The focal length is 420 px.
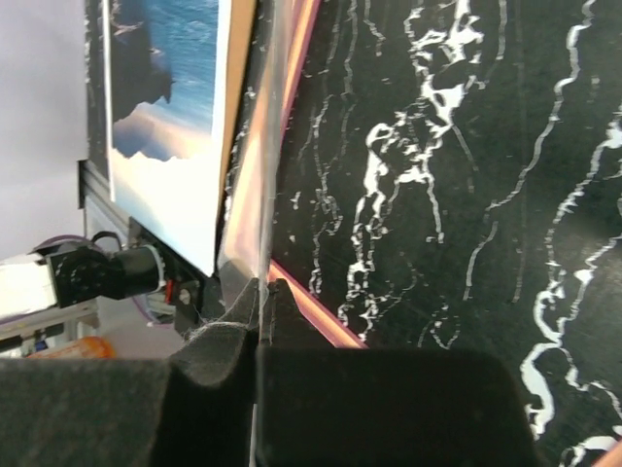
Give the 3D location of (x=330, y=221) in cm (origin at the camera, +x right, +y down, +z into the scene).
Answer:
(1.5, -1.0, 34.0)

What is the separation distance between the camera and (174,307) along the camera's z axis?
56.1 centimetres

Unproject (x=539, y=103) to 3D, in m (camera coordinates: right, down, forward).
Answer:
(0.119, -0.068, 0.225)

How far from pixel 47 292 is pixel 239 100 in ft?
0.975

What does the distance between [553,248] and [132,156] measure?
0.518 meters

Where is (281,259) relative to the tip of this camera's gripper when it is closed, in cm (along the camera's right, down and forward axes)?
(-1.2, 0.5, 24.1)

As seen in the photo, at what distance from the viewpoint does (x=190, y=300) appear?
1.709 ft

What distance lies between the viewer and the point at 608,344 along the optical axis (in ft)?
0.726

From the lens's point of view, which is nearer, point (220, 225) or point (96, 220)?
point (220, 225)

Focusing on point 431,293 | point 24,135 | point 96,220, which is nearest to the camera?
point 431,293

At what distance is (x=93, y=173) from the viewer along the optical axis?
27.67 inches

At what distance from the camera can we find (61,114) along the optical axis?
66.7 cm

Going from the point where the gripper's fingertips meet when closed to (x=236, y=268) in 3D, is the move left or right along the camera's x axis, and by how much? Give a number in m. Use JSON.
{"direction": "left", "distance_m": 0.062}

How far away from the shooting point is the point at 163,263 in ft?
1.788

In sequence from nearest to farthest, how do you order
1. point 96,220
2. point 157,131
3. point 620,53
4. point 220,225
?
1. point 620,53
2. point 220,225
3. point 157,131
4. point 96,220

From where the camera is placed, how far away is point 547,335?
0.790 ft

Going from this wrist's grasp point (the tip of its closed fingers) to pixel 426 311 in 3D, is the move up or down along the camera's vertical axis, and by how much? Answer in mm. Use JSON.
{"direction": "down", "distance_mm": 34}

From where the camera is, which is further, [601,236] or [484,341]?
[484,341]

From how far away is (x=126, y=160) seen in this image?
0.585 metres

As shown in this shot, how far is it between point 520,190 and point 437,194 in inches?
1.93

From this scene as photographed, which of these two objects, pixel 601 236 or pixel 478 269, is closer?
pixel 601 236

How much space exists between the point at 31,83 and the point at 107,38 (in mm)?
158

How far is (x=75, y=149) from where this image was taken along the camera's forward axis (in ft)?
2.325

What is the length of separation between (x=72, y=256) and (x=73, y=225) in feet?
1.172

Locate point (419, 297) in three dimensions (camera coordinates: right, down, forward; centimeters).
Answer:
(7.4, 4.4, 29.4)

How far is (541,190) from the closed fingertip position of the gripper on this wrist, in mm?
167

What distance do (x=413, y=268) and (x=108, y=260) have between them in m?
0.371
